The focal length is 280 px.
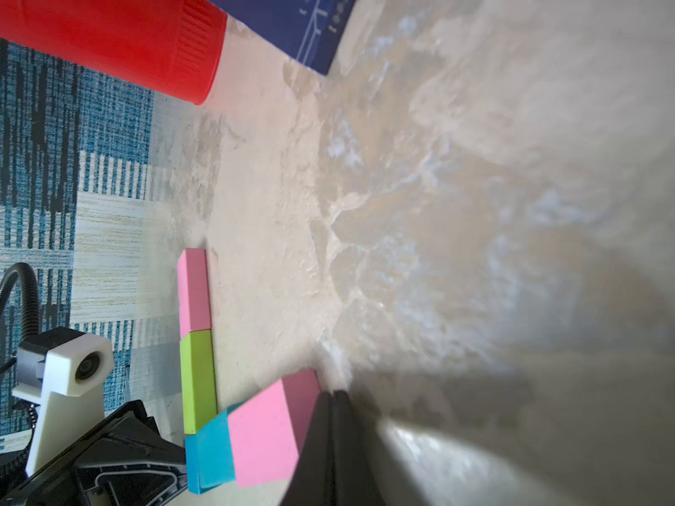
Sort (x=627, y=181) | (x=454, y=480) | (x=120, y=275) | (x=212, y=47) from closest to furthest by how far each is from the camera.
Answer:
1. (x=627, y=181)
2. (x=454, y=480)
3. (x=212, y=47)
4. (x=120, y=275)

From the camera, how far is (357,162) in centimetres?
10.0

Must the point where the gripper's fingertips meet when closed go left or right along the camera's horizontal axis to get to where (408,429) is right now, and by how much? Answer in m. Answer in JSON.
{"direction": "right", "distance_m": 0.020}

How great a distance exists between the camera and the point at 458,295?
0.234 feet

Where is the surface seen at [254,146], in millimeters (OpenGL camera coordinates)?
(-48, 58, -165)

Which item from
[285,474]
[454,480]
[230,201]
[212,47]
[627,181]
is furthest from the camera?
[212,47]

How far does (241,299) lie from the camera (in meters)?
0.172

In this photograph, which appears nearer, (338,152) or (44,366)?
(338,152)

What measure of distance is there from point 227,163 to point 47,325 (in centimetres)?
63.6

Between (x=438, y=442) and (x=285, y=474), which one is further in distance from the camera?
(x=285, y=474)

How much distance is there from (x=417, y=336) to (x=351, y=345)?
0.089 ft

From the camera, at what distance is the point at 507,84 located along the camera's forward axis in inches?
2.54

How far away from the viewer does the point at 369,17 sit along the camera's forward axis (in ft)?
0.322

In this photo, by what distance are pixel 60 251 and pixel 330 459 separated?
2.308ft

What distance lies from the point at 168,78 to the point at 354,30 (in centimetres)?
19.4

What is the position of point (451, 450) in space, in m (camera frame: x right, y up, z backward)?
(0.028, -0.046, -0.071)

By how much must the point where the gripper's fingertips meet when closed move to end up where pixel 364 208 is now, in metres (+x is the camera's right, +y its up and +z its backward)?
(0.010, 0.064, -0.001)

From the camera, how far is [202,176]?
0.807 ft

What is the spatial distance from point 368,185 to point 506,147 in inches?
1.66

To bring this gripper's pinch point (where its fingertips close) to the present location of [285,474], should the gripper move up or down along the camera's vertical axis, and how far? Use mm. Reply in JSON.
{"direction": "down", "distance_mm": 23}

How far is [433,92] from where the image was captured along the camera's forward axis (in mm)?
78

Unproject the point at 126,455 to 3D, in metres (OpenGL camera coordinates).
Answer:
(-0.154, -0.137, -0.206)

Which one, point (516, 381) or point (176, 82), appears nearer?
point (516, 381)

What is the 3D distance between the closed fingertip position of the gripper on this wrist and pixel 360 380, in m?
0.013

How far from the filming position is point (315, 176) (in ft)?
0.389

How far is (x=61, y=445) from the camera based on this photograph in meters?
0.206

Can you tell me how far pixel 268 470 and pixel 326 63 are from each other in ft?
0.487
